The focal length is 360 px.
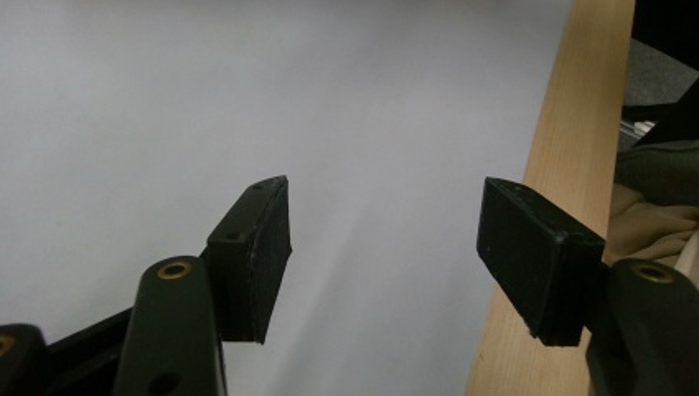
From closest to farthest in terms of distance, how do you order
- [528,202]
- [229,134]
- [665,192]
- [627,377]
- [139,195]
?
[627,377] → [528,202] → [139,195] → [229,134] → [665,192]

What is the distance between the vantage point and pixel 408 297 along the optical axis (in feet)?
0.618

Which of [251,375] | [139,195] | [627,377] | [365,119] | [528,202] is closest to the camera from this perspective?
[627,377]

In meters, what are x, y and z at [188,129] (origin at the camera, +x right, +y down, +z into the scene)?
(-0.092, -0.039, 0.205)

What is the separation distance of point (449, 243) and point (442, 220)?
14 mm

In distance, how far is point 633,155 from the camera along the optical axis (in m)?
0.373

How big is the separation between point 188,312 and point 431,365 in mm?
151

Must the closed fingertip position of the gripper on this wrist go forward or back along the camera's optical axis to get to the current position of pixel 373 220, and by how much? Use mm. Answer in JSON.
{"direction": "forward", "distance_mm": 90}

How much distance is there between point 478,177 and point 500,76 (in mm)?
91

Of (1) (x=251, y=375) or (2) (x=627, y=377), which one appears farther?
(1) (x=251, y=375)

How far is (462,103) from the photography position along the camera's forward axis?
0.248m

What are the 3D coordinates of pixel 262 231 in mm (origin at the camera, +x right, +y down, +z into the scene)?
(-19, 7, 79)

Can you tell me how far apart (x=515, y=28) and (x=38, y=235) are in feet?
1.132

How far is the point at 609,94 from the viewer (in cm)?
30.9

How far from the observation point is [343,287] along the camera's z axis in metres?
0.185

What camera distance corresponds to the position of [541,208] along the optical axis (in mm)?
84

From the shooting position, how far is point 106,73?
0.688ft

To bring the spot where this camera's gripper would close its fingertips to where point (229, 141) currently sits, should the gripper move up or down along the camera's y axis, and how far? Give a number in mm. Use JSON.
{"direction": "up", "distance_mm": 35}

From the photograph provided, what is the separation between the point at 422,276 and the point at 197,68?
184 mm

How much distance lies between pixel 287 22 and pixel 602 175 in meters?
0.259

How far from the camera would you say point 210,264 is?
0.072m

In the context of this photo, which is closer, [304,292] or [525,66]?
[304,292]

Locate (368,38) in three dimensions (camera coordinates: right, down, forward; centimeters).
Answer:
(1.3, -11.4, 25.6)

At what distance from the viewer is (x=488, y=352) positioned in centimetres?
19.7

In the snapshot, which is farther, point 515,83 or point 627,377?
point 515,83

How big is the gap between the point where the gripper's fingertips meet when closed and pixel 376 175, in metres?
0.103

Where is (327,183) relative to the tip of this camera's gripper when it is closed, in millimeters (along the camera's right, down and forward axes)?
(-23, -10, 94)
